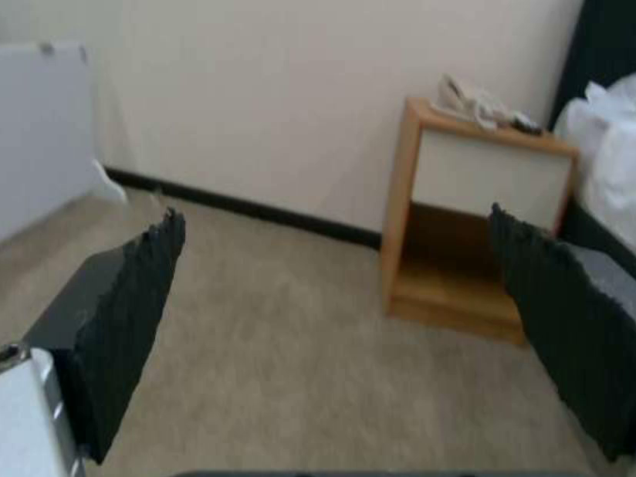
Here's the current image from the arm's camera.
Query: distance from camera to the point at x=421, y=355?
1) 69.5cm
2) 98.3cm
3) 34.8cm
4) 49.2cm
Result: 2
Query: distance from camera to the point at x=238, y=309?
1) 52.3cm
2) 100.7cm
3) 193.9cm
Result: 2
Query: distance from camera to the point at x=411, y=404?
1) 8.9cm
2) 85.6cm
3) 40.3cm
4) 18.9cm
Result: 2
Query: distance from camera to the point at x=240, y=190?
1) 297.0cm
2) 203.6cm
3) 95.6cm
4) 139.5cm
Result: 4
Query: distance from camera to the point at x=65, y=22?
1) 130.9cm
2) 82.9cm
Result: 1
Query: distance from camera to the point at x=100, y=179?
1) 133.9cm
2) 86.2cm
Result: 1
